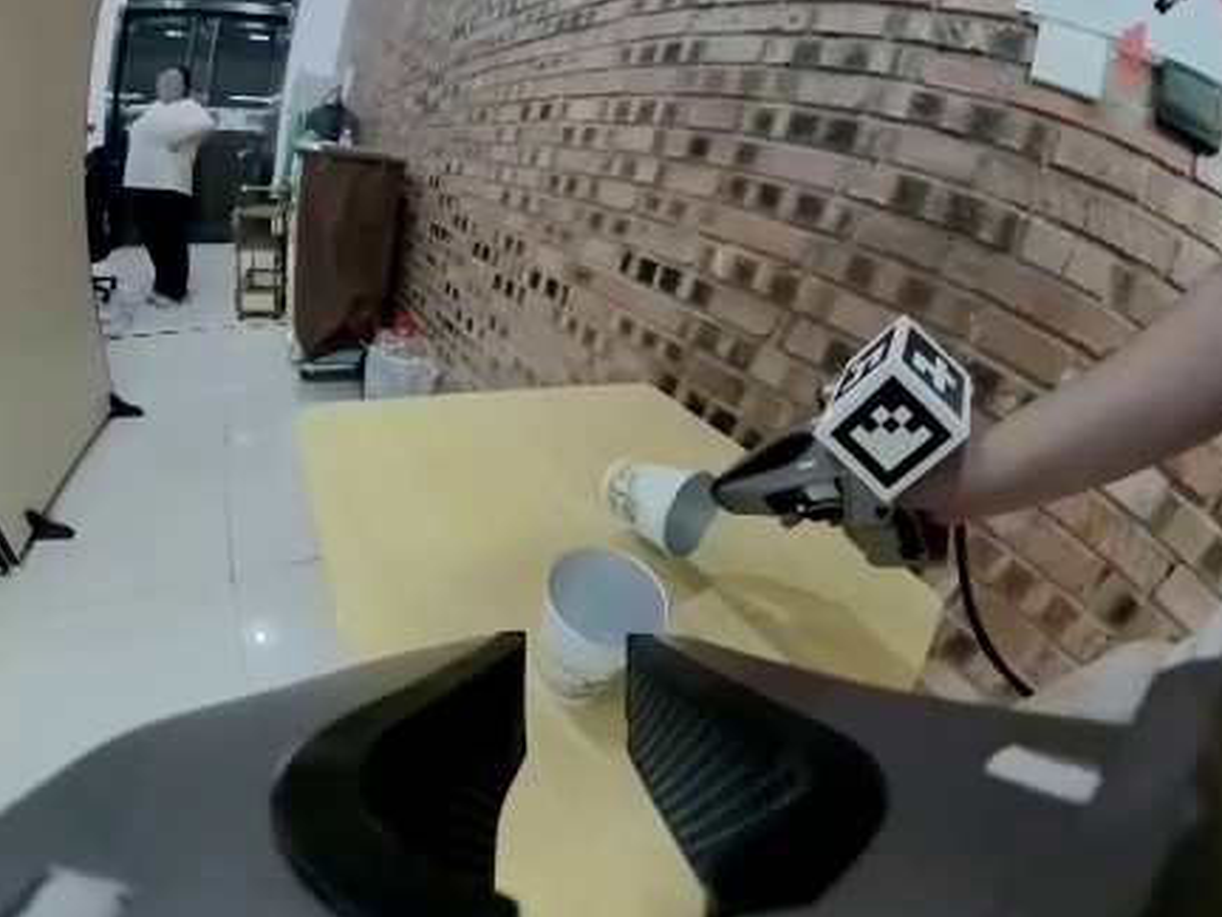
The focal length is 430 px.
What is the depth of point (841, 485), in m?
0.251
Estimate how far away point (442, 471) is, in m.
0.433
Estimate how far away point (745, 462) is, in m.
0.348
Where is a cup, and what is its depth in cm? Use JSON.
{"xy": [666, 505], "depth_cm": 34.7}
